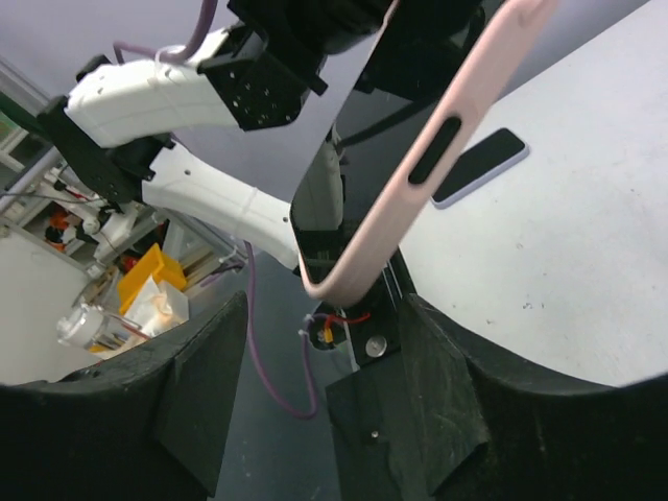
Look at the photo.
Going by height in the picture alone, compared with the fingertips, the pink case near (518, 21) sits higher.
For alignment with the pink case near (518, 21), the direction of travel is right.
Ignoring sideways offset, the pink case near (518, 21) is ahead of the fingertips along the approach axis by 0.01 meters.
